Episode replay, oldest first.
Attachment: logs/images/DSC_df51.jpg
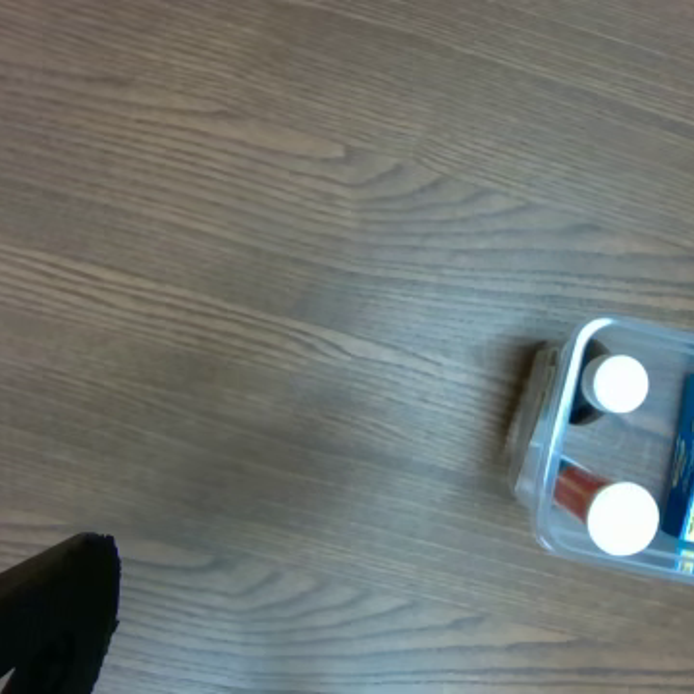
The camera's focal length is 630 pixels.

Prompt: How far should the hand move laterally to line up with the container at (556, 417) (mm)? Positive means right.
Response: 74

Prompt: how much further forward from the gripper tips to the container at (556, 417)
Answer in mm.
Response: 210

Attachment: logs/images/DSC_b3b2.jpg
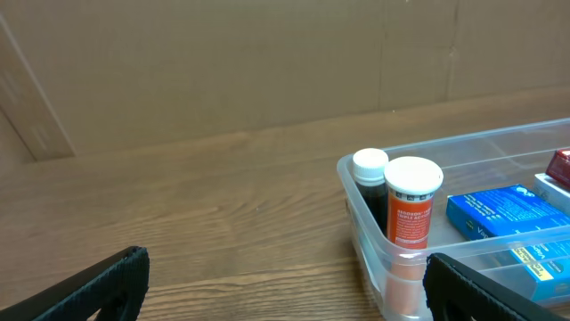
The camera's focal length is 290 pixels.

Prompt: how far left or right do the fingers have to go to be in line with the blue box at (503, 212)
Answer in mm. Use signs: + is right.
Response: 207

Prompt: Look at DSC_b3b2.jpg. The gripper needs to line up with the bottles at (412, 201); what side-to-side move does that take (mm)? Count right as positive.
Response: 75

